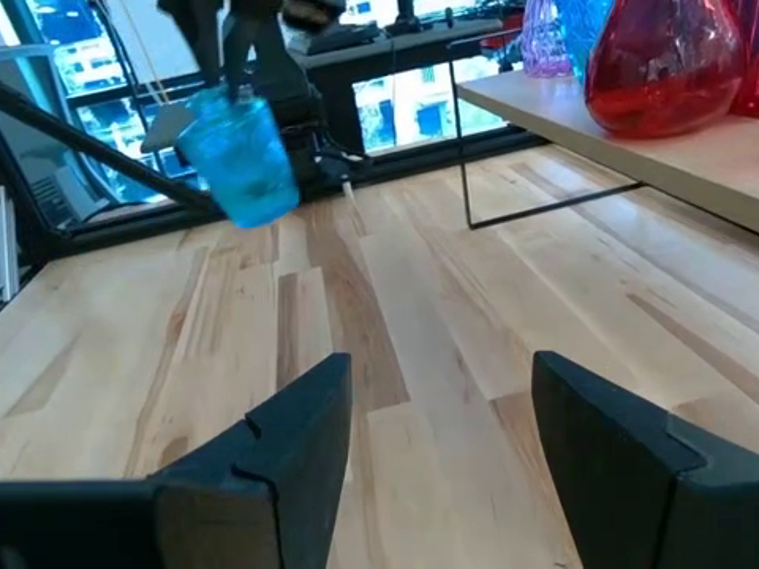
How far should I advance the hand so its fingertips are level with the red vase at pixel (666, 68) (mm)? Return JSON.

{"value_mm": 138}

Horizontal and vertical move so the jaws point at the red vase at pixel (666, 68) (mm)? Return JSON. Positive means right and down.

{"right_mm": 102, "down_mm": -66}

